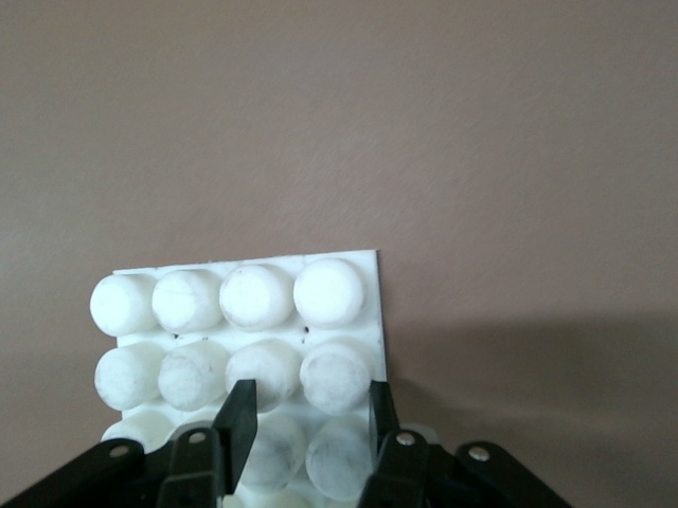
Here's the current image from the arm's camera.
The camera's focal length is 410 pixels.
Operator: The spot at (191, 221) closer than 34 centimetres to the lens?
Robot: Yes.
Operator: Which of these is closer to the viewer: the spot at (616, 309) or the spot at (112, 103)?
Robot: spot at (616, 309)
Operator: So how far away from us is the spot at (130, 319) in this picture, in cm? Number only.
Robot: 18.1
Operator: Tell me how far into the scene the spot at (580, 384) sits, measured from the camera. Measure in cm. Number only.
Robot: 15.4
